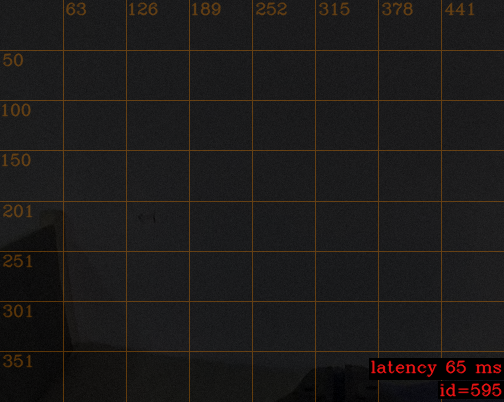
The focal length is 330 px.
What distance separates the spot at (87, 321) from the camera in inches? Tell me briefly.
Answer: 35.4 inches.
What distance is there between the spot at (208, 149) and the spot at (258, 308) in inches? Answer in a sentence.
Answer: That's roughly 16.5 inches.
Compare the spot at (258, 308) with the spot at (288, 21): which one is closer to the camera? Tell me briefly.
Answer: The spot at (288, 21), it seems.
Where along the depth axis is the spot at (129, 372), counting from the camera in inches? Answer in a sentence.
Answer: It's about 30.9 inches away.
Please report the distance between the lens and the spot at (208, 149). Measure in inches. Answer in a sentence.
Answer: It's about 30.6 inches away.
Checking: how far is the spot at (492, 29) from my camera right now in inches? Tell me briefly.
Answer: Looks like 25.1 inches.
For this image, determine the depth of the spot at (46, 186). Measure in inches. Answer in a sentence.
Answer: The depth is 32.9 inches.
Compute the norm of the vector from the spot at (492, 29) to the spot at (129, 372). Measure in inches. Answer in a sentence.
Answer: The distance is about 52.0 inches.
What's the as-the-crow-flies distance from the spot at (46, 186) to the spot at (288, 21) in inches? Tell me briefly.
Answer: Around 29.6 inches.
